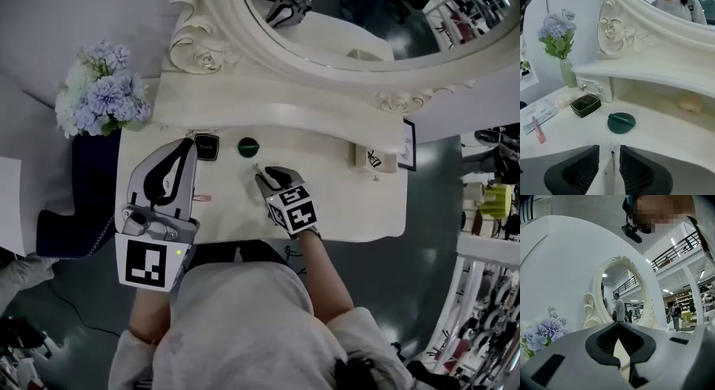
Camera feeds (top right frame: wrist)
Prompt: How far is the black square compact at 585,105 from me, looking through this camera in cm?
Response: 21.7

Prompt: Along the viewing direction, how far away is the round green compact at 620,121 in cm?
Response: 17.2

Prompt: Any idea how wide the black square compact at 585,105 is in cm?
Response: 7.0

